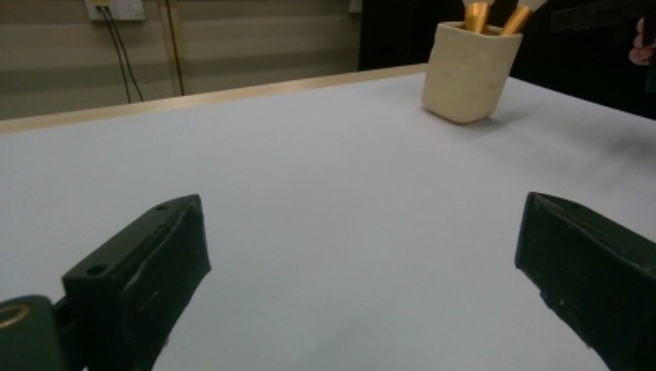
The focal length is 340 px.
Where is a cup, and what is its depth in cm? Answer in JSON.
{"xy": [468, 70], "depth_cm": 39.1}
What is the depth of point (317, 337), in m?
0.180
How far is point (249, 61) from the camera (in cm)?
156.3
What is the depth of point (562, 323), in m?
0.199
